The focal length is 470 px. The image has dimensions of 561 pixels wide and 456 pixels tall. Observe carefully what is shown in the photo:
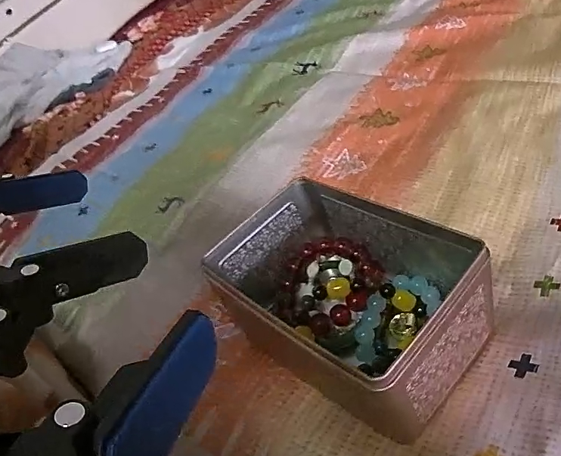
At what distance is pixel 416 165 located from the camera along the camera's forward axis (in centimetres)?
36.6

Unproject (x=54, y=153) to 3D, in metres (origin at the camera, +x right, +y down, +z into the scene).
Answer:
(-0.346, -0.101, 0.636)

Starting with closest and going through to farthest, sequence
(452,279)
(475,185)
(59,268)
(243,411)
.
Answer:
(59,268) → (452,279) → (243,411) → (475,185)

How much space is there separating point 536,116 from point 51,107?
2.577ft

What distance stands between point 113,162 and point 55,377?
0.339m

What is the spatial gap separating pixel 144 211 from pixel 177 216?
5.1 centimetres

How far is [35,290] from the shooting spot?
13.5cm

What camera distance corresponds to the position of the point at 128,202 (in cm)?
48.0

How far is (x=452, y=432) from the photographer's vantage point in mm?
211

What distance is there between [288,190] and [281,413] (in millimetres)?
139

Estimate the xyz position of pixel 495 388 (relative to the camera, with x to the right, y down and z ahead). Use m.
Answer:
(0.108, 0.087, 0.217)

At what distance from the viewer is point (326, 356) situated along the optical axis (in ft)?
0.646

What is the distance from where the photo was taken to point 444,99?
16.42 inches

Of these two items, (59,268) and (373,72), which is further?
(373,72)

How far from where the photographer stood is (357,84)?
490 mm

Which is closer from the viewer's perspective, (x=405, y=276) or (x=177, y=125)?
(x=405, y=276)

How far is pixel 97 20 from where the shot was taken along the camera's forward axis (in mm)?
995

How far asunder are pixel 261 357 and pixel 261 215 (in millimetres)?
90

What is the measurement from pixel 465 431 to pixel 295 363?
96 millimetres

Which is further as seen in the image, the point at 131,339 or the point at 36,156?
the point at 36,156

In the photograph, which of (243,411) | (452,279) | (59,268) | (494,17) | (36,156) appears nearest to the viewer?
(59,268)

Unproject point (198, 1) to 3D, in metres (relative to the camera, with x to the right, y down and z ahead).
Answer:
(-0.206, -0.486, 0.935)

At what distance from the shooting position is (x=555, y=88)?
362 millimetres
